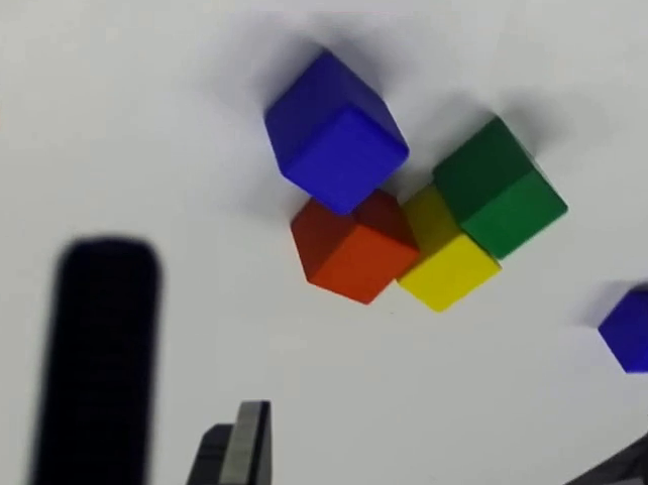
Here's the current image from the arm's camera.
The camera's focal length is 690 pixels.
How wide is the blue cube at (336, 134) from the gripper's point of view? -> Approx. 6.9 centimetres.
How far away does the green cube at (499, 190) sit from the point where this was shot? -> Approx. 38.2 centimetres.
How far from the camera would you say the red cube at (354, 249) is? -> Approx. 38.6 centimetres.
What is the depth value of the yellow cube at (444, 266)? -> Approx. 41.5 centimetres.
